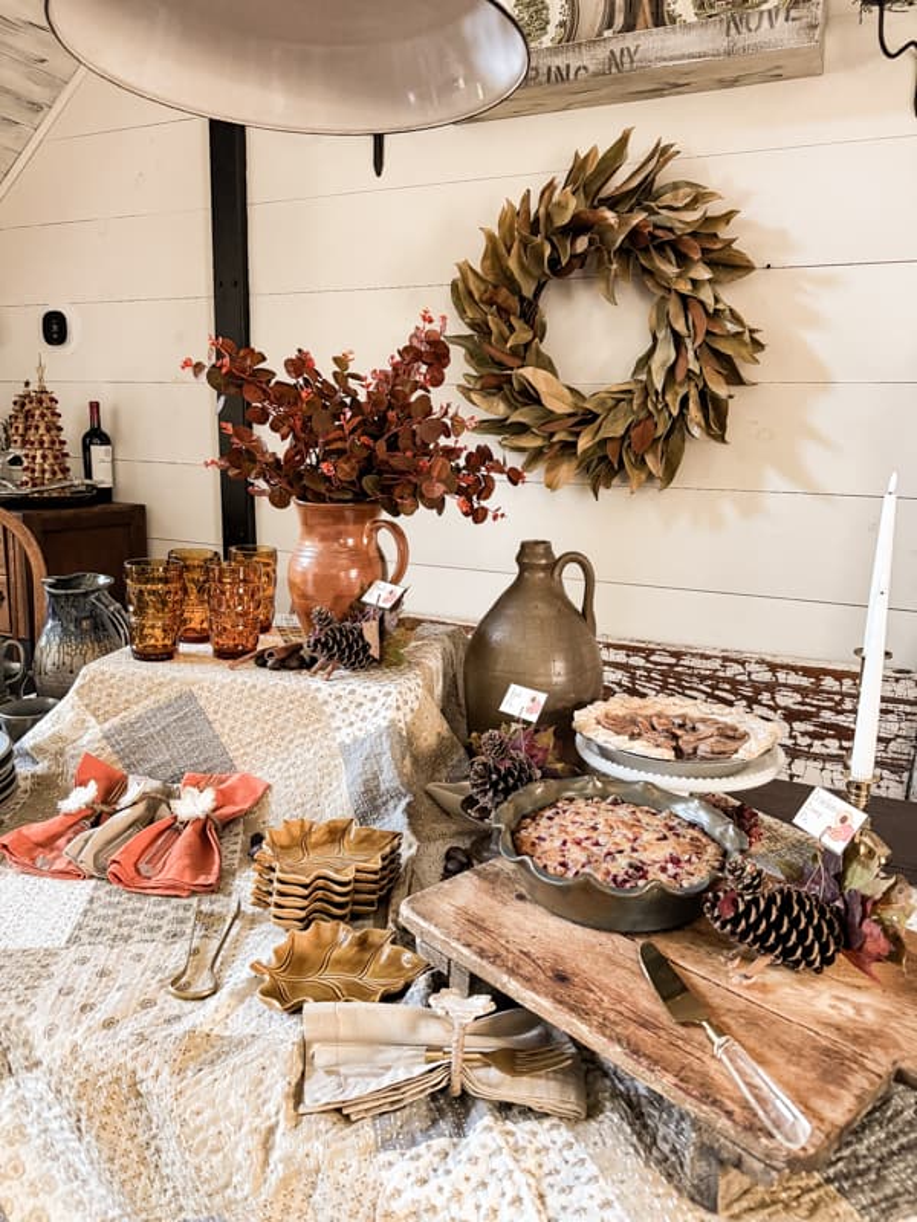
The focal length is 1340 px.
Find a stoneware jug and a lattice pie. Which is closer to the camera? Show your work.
Stoneware jug: pixel (537, 645), depth ≈ 175.7 cm
Lattice pie: pixel (616, 843), depth ≈ 134.8 cm
Comparison: 134.8 < 175.7
Closer: lattice pie
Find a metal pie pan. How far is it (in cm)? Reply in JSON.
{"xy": [589, 886], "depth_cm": 126.6}
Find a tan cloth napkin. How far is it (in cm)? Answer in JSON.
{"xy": [401, 1066], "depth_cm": 123.7}
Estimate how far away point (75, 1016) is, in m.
1.33
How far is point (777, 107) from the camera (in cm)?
239.6
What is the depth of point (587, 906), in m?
1.28
